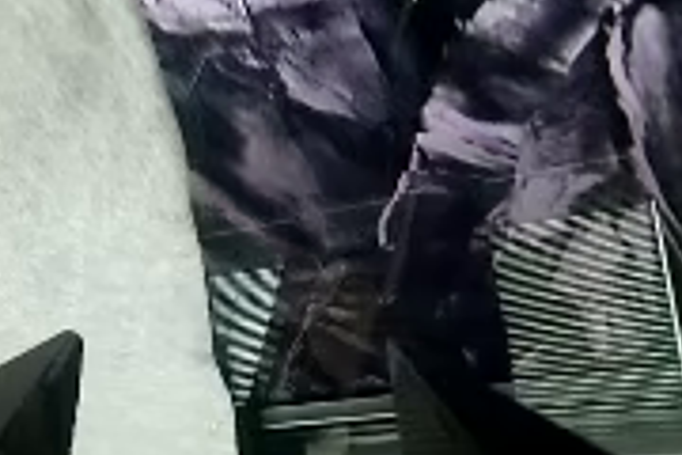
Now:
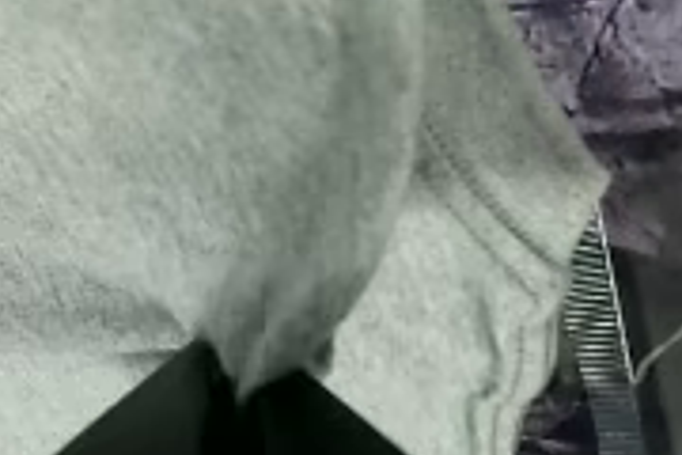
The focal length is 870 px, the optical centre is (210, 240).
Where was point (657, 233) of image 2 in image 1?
[346, 94]
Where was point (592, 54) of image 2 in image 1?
out of view
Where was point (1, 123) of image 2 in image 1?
out of view
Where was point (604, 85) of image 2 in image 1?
out of view
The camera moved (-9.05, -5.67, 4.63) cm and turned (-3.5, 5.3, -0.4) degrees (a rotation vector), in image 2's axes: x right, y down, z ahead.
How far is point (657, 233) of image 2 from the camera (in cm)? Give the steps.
Match in image 1: (346, 94)
Lens distortion: small
Corrected for the turn = (346, 94) rotated by (3.5, -5.3, 0.4) degrees = (267, 41)
Disparity in x = 267 - 657 = -390 px
Pixels from centre = 267 - 210 = 57 px
Depth = (focal length · move right - pixels from centre · move ahead) / disparity = (870 · (-9.05) - 57 · 4.63) / (-390) = (-7873.5 - 263.91) / (-390) = -8137.41 / (-390) = 20.9 cm
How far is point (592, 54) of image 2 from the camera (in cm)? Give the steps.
Match in image 1: out of view, so can't triangulate
Depth ≈ 17.9 cm
